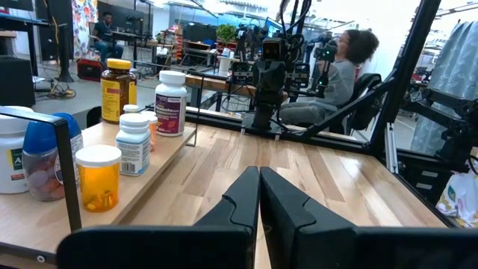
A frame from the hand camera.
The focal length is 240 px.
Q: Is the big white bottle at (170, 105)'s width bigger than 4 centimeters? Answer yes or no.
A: Yes
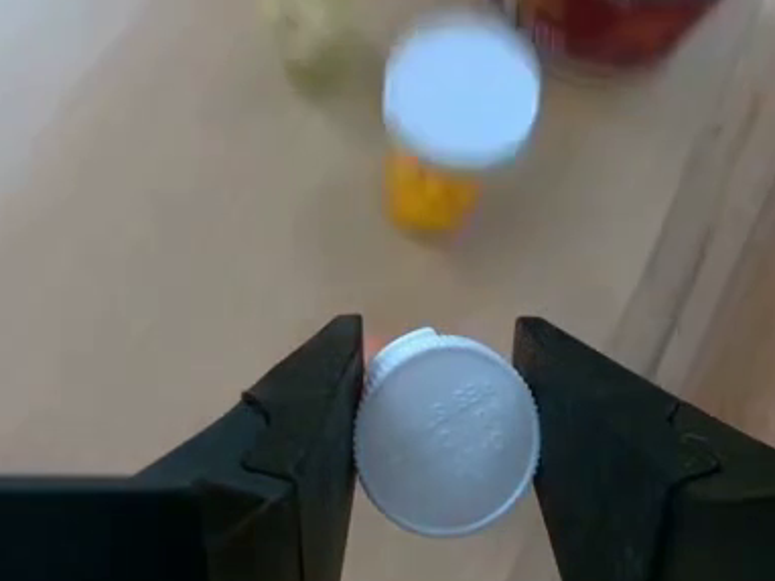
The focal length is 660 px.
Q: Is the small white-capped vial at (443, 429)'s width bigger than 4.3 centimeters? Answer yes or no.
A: No
